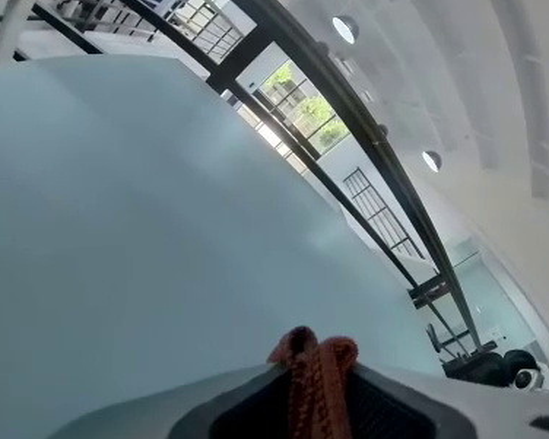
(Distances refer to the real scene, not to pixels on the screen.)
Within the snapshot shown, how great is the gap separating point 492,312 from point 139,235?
6.20 meters

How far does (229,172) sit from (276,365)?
252mm

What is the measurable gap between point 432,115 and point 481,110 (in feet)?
5.14

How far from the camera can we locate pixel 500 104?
7.859 feet

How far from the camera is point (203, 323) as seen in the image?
131 mm

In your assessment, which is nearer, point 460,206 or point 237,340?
point 237,340

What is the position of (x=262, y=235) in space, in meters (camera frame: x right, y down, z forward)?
(-0.015, 0.018, 0.254)

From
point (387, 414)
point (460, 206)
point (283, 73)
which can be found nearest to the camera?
point (387, 414)

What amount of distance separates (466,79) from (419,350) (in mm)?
4799

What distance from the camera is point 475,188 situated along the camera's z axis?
12.555 feet

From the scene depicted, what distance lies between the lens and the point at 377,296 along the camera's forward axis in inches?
17.83

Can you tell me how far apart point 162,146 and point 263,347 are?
0.21 metres

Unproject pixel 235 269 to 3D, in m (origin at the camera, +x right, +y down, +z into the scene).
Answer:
(-0.034, 0.042, 0.186)

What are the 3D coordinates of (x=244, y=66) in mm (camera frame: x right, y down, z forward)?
(-93, -421, 564)

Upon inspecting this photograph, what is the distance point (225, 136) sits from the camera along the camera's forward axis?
369 millimetres

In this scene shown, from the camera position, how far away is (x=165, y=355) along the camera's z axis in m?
0.10

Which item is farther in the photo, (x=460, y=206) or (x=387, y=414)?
(x=460, y=206)

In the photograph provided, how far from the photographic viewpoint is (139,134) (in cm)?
20.4

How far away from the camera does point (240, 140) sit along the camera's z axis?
0.41 meters

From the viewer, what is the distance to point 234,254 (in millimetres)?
198

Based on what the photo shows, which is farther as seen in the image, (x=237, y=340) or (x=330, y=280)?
(x=330, y=280)

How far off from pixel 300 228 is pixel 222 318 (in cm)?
23.4

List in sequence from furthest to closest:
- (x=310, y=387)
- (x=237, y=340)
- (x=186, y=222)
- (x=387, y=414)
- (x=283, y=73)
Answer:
(x=283, y=73), (x=186, y=222), (x=237, y=340), (x=310, y=387), (x=387, y=414)
